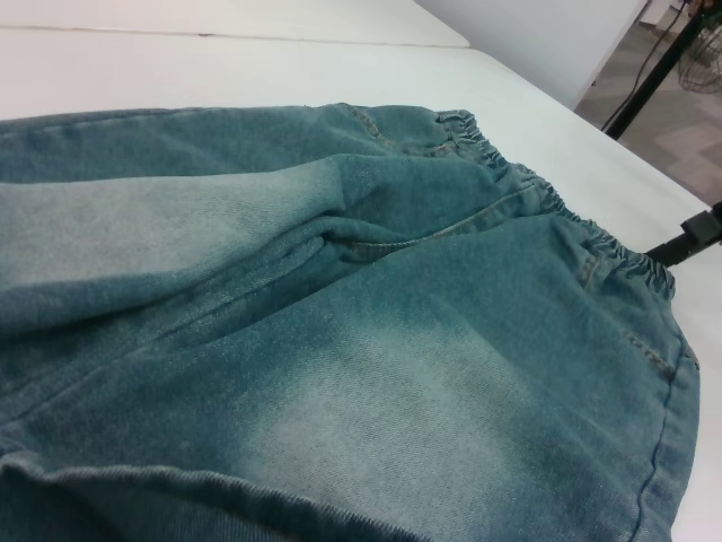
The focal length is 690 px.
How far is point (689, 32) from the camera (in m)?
1.54
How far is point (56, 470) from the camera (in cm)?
20.9
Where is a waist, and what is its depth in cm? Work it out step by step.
Location: (542, 198)
Edge pixels: (438, 115), (669, 298)
Apparent size = √((669 - 438)² + (298 - 115)²) = 295 px
Real size ≈ 22.0 cm
Distance = focal length × real size / apparent size = 690 × 22.0 / 295 = 51.5 cm
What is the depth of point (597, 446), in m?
0.34
